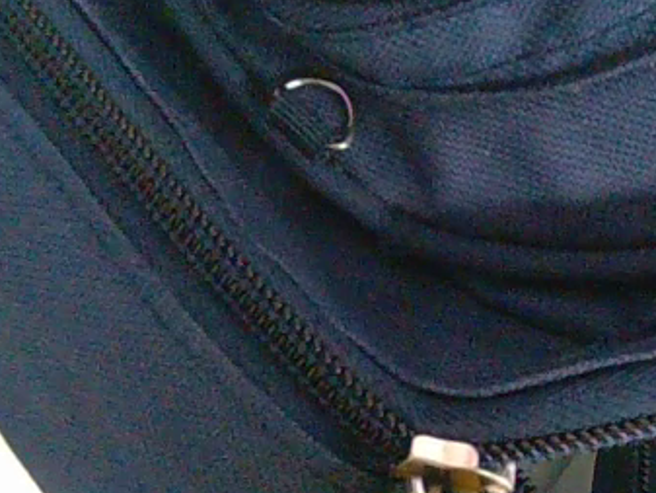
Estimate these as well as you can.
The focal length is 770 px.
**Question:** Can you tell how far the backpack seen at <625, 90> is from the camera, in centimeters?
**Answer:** The camera is 9.7 cm from the backpack seen at <625, 90>.

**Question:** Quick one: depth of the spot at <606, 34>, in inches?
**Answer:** Close to 3.8 in.

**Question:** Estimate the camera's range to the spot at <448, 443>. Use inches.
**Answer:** 3.3 in from the camera.

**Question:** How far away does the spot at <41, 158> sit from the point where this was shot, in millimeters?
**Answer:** 113 mm.

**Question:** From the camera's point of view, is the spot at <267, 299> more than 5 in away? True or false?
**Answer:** false

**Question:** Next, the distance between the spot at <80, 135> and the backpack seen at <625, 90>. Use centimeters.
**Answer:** They're about 7.4 cm apart.

